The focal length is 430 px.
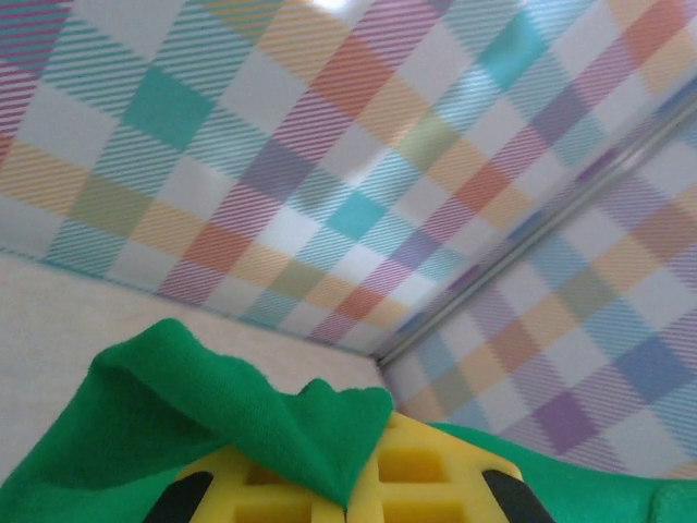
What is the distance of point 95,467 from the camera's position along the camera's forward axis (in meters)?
0.087

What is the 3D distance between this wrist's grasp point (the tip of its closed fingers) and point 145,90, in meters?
0.549

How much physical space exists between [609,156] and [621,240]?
0.548 ft

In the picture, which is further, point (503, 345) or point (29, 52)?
point (503, 345)

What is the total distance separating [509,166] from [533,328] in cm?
34.0

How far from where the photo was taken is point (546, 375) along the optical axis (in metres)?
0.832

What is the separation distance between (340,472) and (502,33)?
0.680m

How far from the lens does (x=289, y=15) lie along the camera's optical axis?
50.8 centimetres

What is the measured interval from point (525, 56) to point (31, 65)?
0.645 meters

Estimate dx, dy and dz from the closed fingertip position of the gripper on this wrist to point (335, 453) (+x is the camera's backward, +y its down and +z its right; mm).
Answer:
(25, -5, -2)

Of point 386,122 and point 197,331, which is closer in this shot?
point 386,122

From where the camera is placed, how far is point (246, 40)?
20.22 inches

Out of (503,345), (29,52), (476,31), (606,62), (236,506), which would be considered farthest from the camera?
(503,345)

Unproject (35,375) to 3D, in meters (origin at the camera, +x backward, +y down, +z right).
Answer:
(-0.510, 0.135, -0.370)

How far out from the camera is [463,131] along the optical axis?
0.696m

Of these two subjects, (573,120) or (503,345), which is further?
(503,345)

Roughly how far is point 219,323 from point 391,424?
75.2cm

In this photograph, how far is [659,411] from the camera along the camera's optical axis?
69.0 cm

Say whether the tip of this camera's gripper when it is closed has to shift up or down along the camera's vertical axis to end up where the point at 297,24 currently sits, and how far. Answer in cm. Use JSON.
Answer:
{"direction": "up", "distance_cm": 32.6}

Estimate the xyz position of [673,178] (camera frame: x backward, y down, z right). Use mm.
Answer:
(-787, -158, 617)

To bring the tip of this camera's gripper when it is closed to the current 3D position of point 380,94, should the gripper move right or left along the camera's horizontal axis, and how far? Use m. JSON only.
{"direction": "right", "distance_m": 0.054}

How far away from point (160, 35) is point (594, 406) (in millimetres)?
881

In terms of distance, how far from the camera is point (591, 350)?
79.0 centimetres

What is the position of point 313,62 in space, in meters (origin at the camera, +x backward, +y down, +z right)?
(-0.553, -0.260, -0.038)

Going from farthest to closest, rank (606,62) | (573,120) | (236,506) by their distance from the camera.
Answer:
(573,120)
(606,62)
(236,506)

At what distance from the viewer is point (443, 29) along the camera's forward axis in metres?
0.571

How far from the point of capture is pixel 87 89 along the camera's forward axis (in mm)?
501
